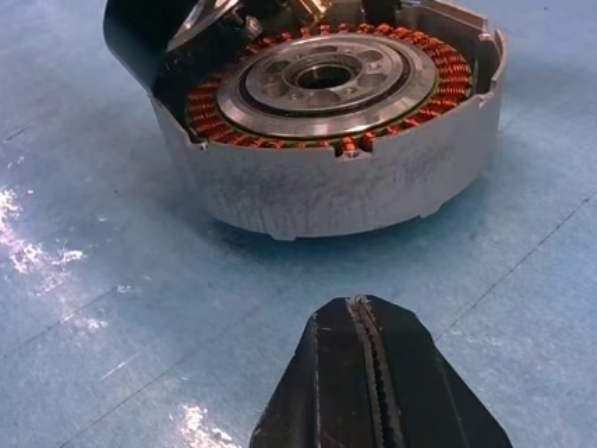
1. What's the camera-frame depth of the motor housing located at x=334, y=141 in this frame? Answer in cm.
It's roughly 13.2cm from the lens.
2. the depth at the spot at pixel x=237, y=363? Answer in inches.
Looks like 5.0in.
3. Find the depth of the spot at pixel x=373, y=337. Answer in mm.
Roughly 80mm.
